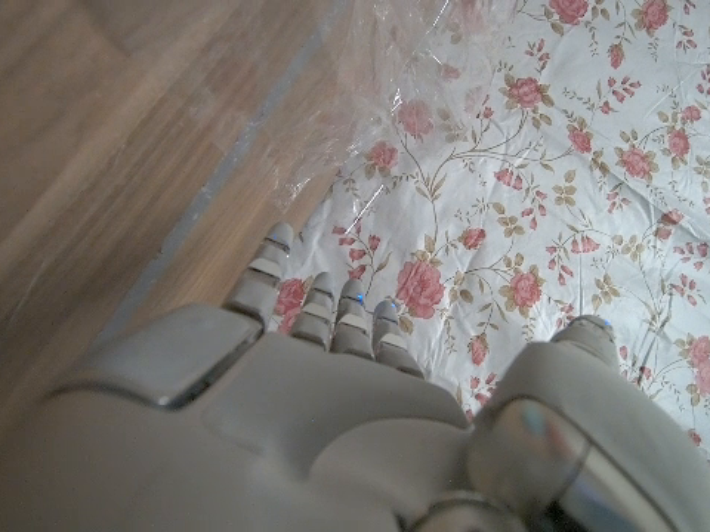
Input: What distance is pixel x=40, y=169 from the camera at?
A: 24.1 cm B: 6.7 cm C: 12.7 cm
Output: C: 12.7 cm
Input: What distance is pixel x=153, y=36 from the camera at?
A: 13.7 cm B: 7.7 cm
Output: A: 13.7 cm
Input: What distance is pixel x=136, y=27 from the camera at?
A: 7.5 cm B: 4.3 cm C: 13.0 cm D: 2.5 cm
Output: C: 13.0 cm
Input: What distance is pixel x=564, y=154 from the camera at?
A: 19.7 cm B: 57.0 cm C: 33.5 cm
Output: B: 57.0 cm
